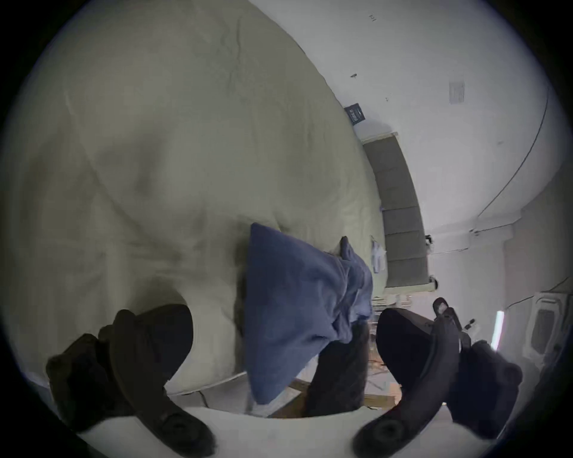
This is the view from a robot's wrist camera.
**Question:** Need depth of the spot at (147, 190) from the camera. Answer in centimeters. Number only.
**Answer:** 8.3

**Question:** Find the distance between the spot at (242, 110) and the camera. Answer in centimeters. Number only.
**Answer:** 15.8

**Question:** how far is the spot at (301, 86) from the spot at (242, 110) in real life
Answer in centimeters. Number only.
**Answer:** 30.3

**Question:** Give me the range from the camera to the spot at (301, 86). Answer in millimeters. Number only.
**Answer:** 331

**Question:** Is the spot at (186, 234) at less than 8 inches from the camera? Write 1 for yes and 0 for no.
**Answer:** 1

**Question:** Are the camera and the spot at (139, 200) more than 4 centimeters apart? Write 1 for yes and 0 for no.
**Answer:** 1

